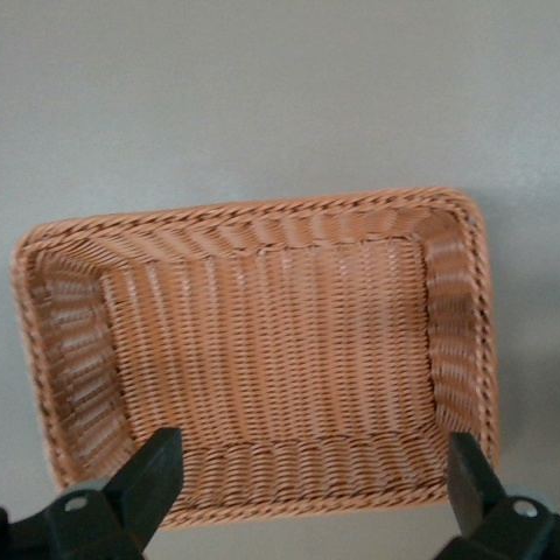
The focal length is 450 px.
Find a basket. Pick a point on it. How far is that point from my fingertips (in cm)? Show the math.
Where the fingertips would meet: at (316, 456), depth ≈ 16.4 cm
Basket: at (310, 335), depth ≈ 39.4 cm
Forward = object depth − fingertip depth = 39.4 − 16.4 = 23.0 cm
Right of the fingertips ≈ -1.9 cm
Down from the fingertips ≈ -1.8 cm
Distance = √(forward² + right² + down²) = √(23.0² + (-1.9)² + (-1.8)²) = 23.1 cm
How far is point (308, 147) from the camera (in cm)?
37.5
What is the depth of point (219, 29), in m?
0.361
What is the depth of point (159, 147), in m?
0.372
